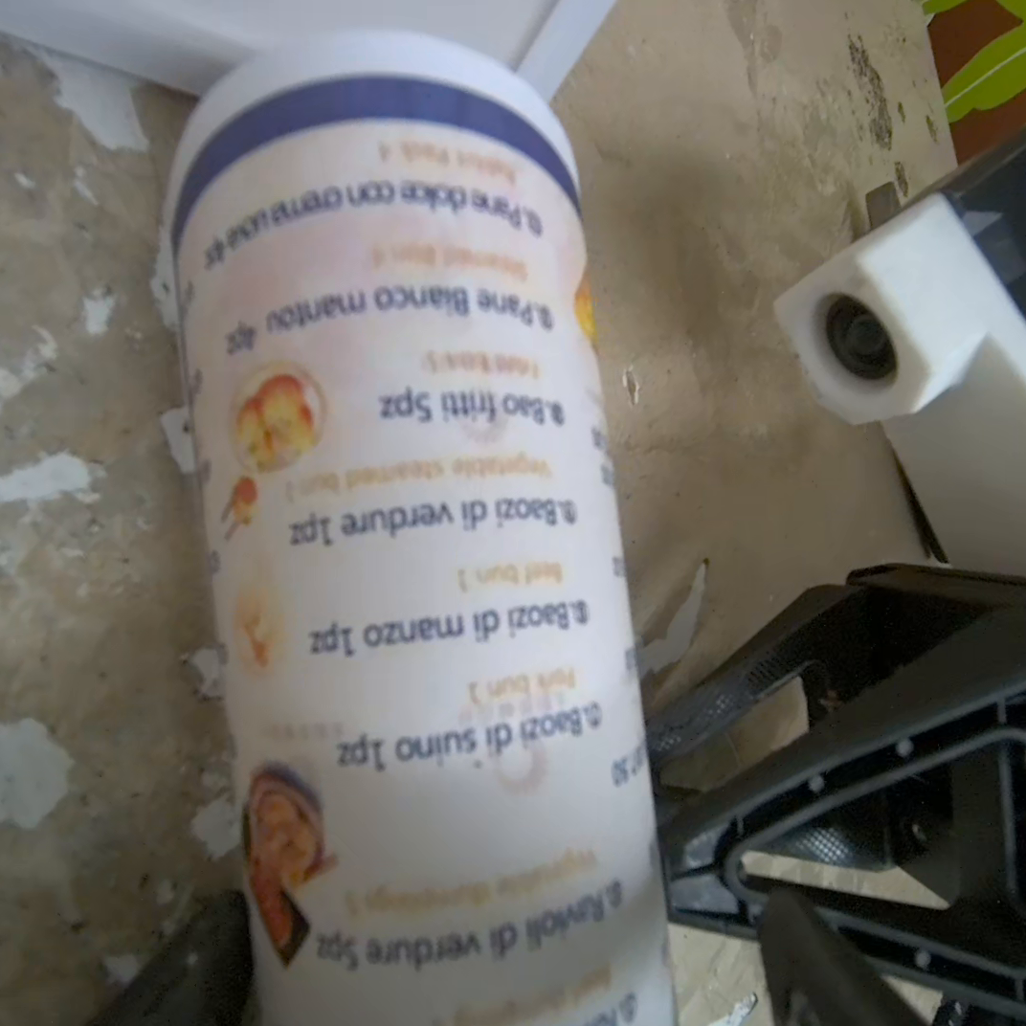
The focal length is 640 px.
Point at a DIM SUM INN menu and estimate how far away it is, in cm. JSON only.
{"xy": [388, 317], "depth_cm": 7.8}
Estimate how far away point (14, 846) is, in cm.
8.0
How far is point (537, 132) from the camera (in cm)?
9.3
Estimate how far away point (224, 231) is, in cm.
8.2
